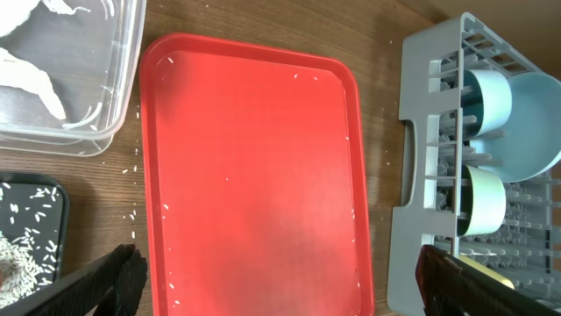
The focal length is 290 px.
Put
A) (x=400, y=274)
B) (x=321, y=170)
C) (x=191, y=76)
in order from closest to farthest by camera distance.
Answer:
(x=191, y=76) < (x=321, y=170) < (x=400, y=274)

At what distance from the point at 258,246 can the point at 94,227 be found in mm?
174

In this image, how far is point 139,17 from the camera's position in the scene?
0.942ft

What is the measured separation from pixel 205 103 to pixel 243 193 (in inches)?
4.48

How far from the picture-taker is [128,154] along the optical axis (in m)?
0.285

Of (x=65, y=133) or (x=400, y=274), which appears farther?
(x=400, y=274)

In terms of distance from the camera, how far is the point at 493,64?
21.38 inches

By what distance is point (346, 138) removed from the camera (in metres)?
0.427

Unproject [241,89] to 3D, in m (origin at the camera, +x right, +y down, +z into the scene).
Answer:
(-0.047, -0.084, 0.347)

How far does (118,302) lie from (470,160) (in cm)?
56.8

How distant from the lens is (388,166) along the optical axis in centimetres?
47.5

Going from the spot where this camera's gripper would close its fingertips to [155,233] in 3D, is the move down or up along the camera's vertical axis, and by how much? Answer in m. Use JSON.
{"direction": "down", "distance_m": 0.041}

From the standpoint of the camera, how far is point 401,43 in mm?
511

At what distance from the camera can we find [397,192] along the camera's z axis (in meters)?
0.482

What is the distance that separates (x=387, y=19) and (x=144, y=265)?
0.539 metres

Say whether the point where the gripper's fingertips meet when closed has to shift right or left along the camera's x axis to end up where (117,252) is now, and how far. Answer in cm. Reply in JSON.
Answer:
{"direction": "left", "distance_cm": 4.8}

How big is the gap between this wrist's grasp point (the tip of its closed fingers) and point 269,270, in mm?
278

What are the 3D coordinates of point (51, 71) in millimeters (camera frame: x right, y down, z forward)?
(-209, -79, 256)

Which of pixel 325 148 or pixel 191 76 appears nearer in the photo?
pixel 191 76

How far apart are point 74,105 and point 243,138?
170 mm

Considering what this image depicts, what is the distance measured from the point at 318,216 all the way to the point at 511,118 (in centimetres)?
39.1

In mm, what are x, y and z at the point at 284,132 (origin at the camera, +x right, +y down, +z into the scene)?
(5, -34, 374)

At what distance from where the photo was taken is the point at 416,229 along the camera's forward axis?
1.428ft

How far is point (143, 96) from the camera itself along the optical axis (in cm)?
29.1

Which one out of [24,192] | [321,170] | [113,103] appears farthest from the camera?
[321,170]

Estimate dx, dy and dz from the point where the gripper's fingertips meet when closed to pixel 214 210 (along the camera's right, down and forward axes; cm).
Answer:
(-7.4, 2.4, 22.7)

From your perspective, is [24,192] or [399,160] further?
[399,160]
